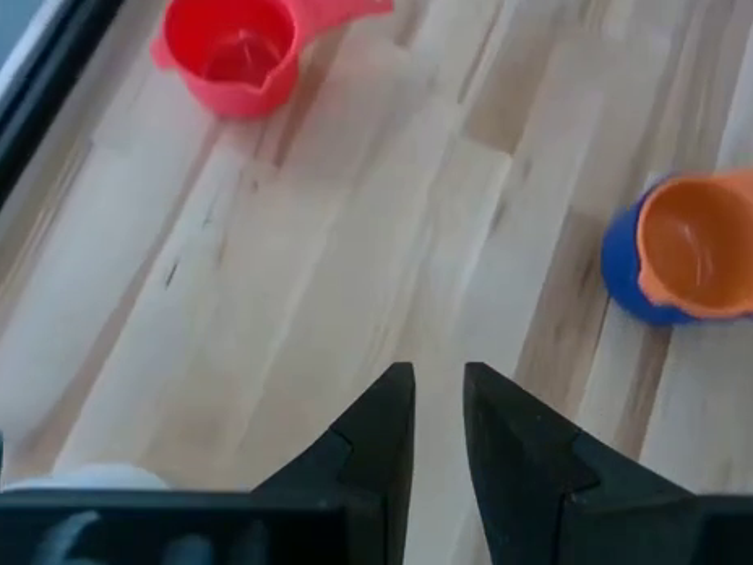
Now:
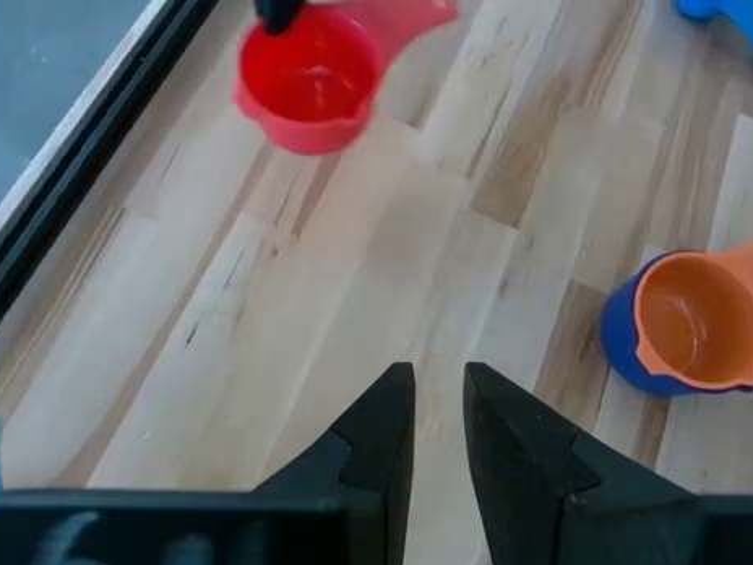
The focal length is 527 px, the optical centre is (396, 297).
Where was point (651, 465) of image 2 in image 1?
[650, 399]
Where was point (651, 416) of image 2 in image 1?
[652, 345]
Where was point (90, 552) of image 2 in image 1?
on the gripper
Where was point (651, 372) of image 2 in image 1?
[653, 302]
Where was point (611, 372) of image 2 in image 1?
[610, 303]
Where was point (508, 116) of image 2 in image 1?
[503, 31]
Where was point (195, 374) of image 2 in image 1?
[177, 316]
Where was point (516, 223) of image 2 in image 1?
[513, 147]
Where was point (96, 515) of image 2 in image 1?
on the gripper
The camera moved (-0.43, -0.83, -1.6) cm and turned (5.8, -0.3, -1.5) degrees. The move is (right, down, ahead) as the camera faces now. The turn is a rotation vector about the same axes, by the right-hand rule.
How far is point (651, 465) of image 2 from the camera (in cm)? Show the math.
In image 1: (650, 399)
Lens distortion: small
Corrected for the turn = (650, 399) rotated by (-5.8, 0.3, 1.5) degrees = (657, 463)
Shift in x = 657 - 651 = 6 px, too small to triangulate
Estimated depth ≈ 33.2 cm
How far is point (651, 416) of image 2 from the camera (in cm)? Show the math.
In image 1: (652, 345)
Lens distortion: small
Corrected for the turn = (652, 345) rotated by (-5.8, 0.3, 1.5) degrees = (657, 407)
Shift in y = 407 - 416 = -9 px, too small to triangulate
Estimated depth ≈ 34.1 cm
